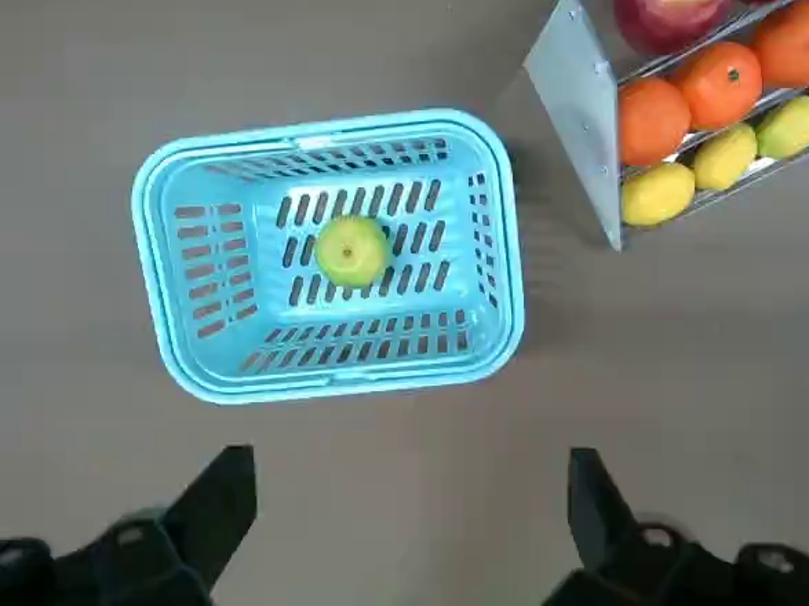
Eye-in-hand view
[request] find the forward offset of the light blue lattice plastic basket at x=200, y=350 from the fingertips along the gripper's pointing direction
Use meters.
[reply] 0.332 m
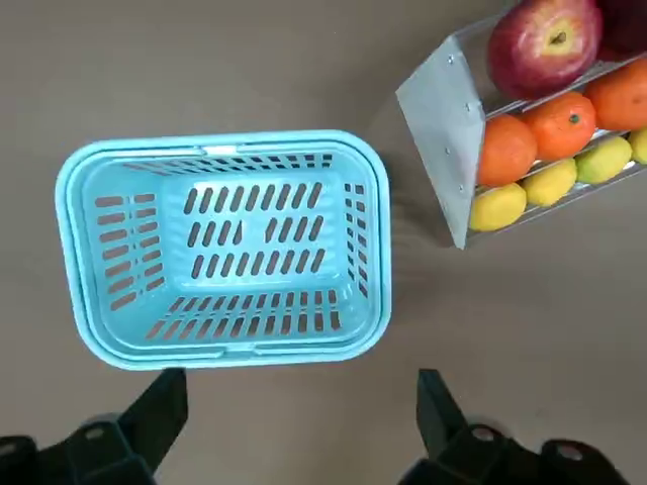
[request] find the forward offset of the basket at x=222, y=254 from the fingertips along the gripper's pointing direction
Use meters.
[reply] 0.411 m
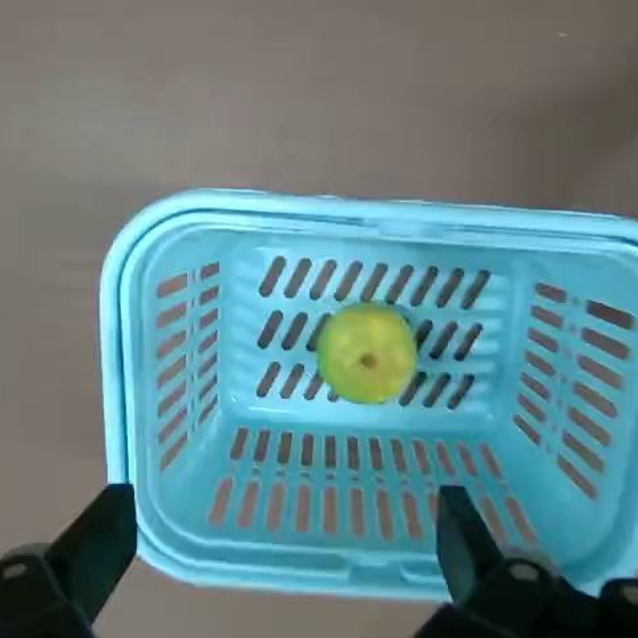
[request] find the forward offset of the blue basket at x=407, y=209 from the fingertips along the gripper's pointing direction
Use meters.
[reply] 0.121 m
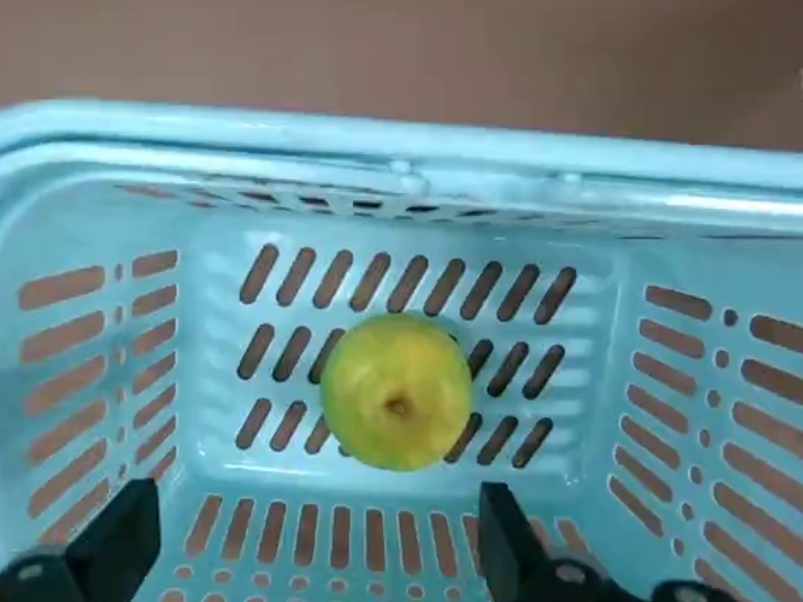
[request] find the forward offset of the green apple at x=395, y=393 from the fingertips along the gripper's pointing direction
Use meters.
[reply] 0.112 m
